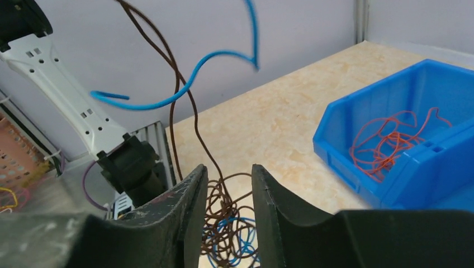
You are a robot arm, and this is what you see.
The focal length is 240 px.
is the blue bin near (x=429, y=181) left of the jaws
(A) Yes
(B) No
B
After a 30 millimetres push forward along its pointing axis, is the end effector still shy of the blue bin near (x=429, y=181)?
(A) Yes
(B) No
A
